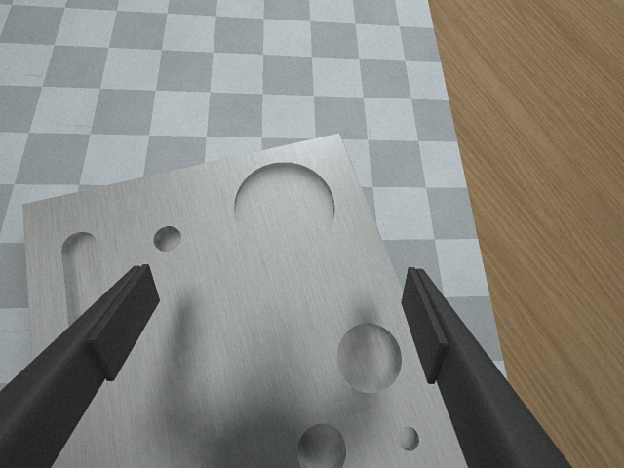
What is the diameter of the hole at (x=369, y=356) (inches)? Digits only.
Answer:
1.0
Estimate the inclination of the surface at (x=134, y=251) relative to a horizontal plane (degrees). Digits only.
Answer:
0
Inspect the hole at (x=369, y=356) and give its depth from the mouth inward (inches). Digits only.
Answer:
0.3
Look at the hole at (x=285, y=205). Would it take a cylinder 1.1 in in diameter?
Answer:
Yes.
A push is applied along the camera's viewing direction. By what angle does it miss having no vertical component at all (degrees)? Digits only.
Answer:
70
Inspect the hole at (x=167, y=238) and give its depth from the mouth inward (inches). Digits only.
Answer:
0.3
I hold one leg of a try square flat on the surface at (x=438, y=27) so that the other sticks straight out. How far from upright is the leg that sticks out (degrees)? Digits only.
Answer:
2
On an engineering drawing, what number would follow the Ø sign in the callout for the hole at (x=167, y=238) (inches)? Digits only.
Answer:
0.4
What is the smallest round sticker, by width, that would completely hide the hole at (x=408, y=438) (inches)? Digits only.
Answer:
0.3
